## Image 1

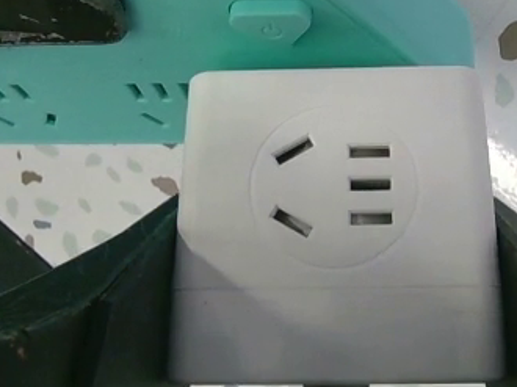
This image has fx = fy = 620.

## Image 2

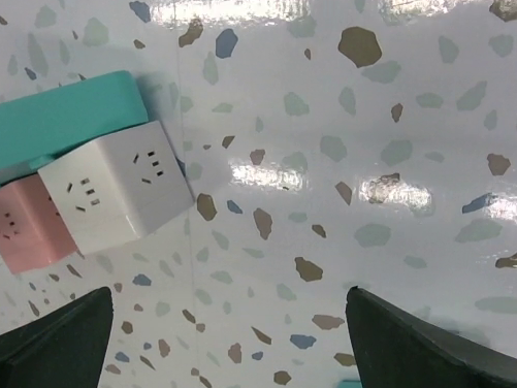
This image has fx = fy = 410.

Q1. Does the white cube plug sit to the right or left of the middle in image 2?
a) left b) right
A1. a

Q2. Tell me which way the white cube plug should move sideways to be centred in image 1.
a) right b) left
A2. b

